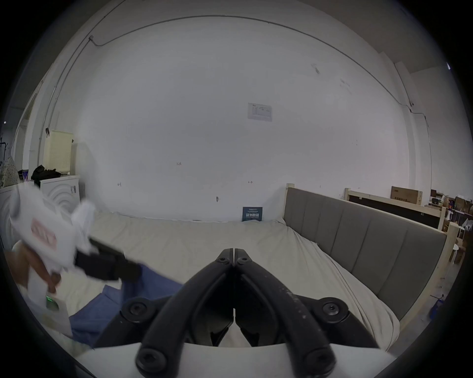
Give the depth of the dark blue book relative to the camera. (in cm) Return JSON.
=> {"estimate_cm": 120.7}
